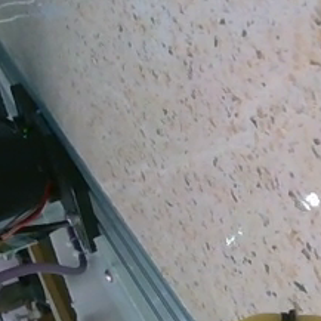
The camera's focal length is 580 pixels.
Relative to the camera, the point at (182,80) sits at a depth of 6.9in.
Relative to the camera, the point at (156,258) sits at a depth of 11.8in.
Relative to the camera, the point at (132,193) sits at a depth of 11.6in.
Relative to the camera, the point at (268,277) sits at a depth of 6.6in.
